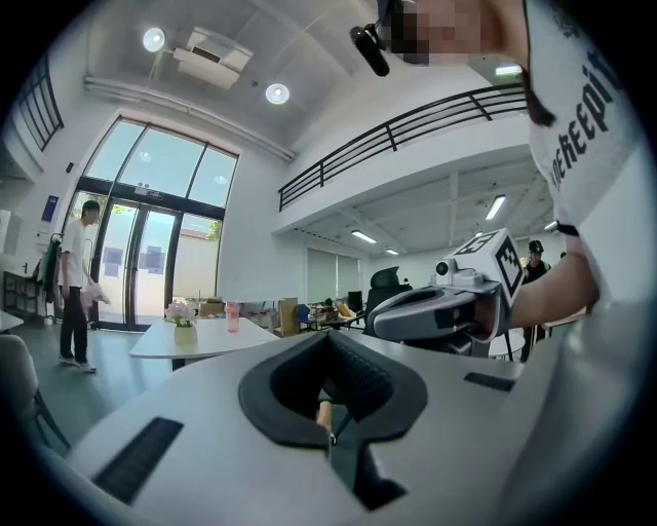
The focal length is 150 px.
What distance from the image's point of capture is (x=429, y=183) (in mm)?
2125

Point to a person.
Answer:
[75,283]

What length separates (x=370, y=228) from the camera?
4.05 metres

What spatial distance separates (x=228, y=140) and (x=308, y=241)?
3579 millimetres

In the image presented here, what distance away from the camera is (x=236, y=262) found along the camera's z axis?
3.10 meters

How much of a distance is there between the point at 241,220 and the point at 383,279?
130.64 inches

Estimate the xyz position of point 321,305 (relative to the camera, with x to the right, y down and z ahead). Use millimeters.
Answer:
(-105, 1488, 4719)

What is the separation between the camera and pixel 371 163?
2.12 meters

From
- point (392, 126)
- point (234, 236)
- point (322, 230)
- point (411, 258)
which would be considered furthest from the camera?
point (411, 258)

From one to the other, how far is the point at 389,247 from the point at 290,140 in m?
4.76

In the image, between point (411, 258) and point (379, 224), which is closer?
point (379, 224)

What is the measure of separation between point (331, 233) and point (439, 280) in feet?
14.54

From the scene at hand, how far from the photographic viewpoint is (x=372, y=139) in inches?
87.98

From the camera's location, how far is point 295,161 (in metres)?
3.87

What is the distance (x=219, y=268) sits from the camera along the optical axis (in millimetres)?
2847

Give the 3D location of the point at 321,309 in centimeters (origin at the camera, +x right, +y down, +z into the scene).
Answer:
(-10.2, 156.9, 456.0)

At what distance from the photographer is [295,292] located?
161.61 inches

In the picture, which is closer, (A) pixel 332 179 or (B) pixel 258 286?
(A) pixel 332 179
